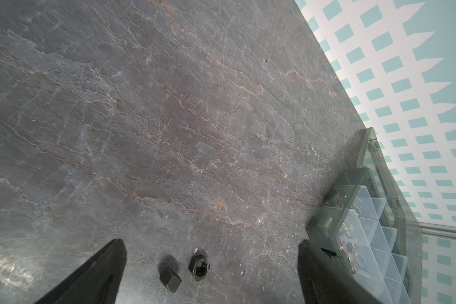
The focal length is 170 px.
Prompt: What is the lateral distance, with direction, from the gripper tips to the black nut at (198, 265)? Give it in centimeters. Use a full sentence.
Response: The lateral shift required before the jaws line up with the black nut at (198, 265) is 1.1 cm left.

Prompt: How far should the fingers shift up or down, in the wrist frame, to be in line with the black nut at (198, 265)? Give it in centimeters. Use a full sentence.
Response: The up/down offset of the black nut at (198, 265) from the tool axis, in the end effector's frame, is 11.5 cm down.

